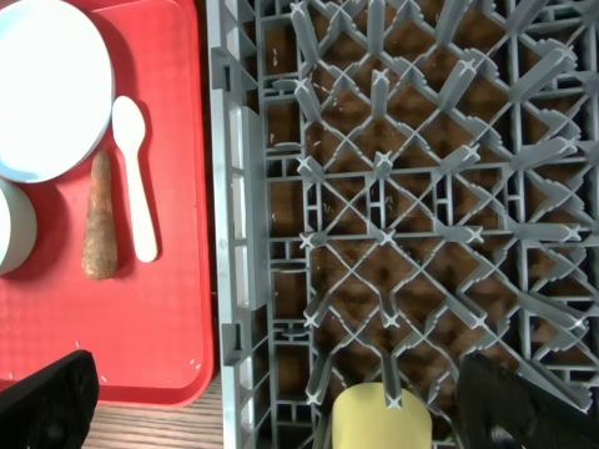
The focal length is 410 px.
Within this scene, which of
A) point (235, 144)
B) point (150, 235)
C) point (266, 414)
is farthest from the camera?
point (150, 235)

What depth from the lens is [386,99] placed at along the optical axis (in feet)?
0.963

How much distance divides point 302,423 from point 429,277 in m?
0.163

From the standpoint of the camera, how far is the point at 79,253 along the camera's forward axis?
0.398 m

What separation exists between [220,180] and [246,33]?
14.4cm

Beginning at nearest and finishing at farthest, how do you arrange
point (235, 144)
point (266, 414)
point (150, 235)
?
point (235, 144) → point (266, 414) → point (150, 235)

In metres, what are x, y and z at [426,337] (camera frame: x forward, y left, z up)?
(0.326, -0.100, -0.090)

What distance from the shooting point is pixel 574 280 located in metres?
0.310

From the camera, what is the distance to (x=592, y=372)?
1.008 ft

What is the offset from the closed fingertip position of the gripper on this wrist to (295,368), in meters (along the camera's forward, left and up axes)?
(0.259, -0.001, -0.091)

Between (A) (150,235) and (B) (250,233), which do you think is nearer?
(B) (250,233)

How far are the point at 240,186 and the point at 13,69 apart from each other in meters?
0.311

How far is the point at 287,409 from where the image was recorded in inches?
13.77

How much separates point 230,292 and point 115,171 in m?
0.201

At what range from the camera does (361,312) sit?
346 millimetres

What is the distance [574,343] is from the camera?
0.305 metres

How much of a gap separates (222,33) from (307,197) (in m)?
0.144

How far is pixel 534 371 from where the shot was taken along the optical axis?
0.310 metres

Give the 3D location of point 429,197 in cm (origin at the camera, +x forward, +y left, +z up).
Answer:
(33.2, -10.5, 2.2)

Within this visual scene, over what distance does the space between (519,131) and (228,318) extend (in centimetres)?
25.8

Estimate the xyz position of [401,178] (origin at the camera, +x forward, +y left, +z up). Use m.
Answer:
(0.336, -0.083, 0.037)

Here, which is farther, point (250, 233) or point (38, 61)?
point (38, 61)

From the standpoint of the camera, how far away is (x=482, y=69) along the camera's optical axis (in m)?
0.324

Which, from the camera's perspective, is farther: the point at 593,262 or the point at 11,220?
the point at 11,220

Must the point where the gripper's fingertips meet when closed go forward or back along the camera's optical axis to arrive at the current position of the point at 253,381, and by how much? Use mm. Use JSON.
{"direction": "forward", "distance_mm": 213}

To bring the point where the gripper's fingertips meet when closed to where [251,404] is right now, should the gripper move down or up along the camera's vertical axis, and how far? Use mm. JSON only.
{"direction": "down", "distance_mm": 100}

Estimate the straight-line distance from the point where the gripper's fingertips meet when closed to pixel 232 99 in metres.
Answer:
0.234
